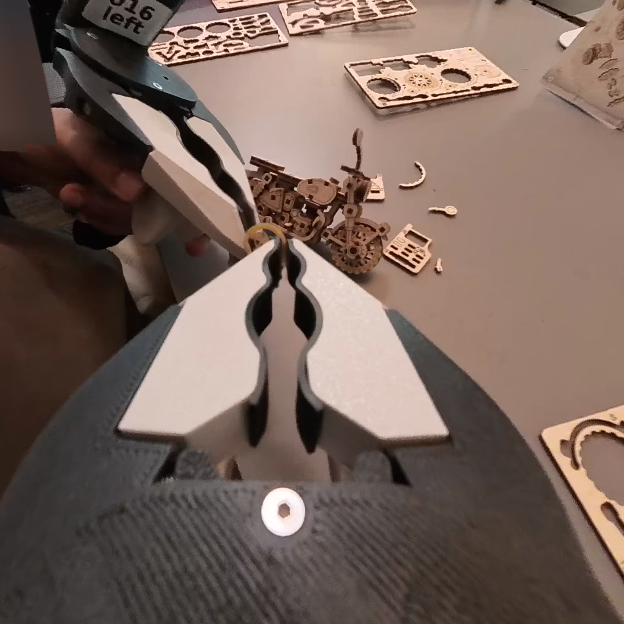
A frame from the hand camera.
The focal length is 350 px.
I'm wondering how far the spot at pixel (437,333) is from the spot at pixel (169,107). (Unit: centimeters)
21.3 cm.
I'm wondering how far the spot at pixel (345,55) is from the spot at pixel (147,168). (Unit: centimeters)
35.8 cm.
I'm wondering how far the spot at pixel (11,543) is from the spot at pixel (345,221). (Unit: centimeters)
20.7 cm.
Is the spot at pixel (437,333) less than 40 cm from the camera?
Yep.
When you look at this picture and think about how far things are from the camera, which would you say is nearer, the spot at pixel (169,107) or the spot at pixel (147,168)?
The spot at pixel (147,168).
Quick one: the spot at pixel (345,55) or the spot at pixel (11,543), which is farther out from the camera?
The spot at pixel (345,55).
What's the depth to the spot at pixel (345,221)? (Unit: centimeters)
22.4 cm.
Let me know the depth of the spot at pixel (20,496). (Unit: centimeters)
5.5 cm.
